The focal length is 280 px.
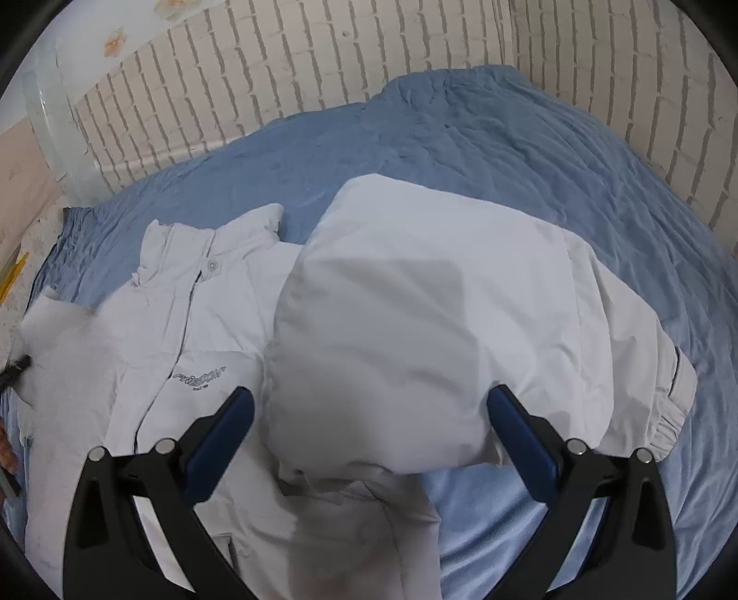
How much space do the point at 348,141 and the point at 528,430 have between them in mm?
633

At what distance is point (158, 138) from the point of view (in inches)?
29.81

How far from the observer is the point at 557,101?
0.489 meters

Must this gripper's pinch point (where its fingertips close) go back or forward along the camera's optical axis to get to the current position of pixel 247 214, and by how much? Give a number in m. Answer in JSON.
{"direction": "forward", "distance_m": 0.193}

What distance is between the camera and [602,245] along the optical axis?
0.258 metres

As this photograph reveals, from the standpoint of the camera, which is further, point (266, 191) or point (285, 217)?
point (266, 191)

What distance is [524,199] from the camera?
0.332 metres

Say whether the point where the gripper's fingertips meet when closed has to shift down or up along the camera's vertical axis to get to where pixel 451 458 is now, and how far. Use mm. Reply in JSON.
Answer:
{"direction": "down", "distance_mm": 26}

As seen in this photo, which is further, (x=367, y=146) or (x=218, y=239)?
(x=367, y=146)

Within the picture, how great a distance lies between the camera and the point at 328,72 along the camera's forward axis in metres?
0.729

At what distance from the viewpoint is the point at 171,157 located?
2.735 feet

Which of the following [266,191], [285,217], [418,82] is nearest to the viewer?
[285,217]

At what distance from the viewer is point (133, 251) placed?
456 millimetres

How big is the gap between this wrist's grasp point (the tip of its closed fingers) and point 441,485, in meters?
0.098

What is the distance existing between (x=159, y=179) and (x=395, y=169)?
0.902 metres

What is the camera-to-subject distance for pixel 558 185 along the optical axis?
344 millimetres

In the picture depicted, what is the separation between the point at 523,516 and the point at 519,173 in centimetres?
45.3

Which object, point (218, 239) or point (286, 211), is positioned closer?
point (218, 239)

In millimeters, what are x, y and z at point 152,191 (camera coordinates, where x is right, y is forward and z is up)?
(-737, 707, 386)

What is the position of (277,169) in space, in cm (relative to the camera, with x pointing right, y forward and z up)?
(-19.3, 53.0, 28.3)

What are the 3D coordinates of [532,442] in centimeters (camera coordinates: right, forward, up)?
(5.1, 7.1, -4.3)

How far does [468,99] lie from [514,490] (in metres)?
0.818

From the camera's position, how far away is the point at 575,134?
401mm

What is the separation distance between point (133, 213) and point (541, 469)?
1.019 meters

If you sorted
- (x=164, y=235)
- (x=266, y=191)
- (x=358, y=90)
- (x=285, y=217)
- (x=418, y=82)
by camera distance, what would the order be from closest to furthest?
(x=164, y=235) < (x=285, y=217) < (x=266, y=191) < (x=418, y=82) < (x=358, y=90)

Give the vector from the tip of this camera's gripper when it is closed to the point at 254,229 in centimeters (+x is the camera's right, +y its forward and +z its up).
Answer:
(-13.5, 17.8, 12.4)
